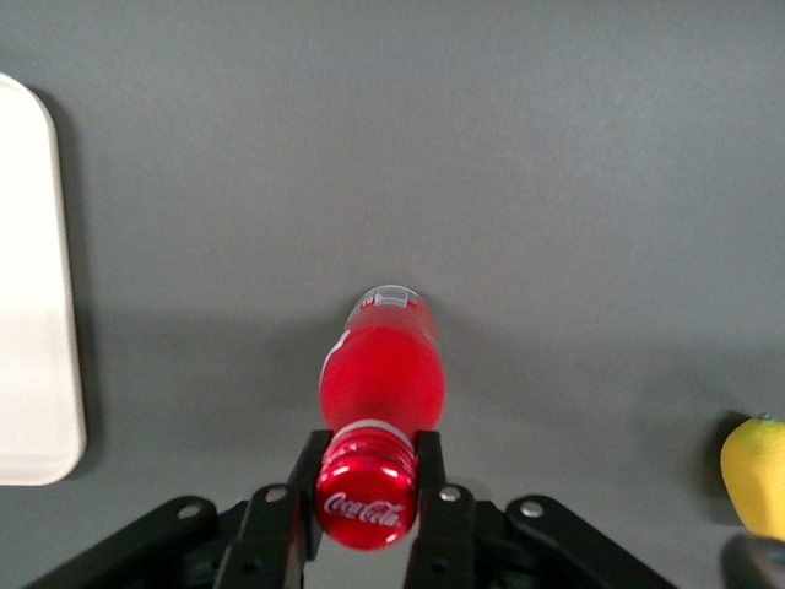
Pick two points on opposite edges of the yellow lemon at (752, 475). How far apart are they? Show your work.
Actual size ≈ 6.7 cm
Opposite edges: (752, 419), (752, 531)
Size in the image = 531 − 419 = 112 px
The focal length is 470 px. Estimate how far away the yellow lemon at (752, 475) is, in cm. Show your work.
Depth = focal length × actual size / size in the image = 470 × 6.7 / 112 = 28.1 cm
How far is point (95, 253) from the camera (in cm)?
28.5
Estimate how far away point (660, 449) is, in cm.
30.5
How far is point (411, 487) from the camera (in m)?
0.126
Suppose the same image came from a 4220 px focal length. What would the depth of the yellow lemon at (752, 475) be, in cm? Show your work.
Depth = focal length × actual size / size in the image = 4220 × 6.7 / 112 = 252.4 cm
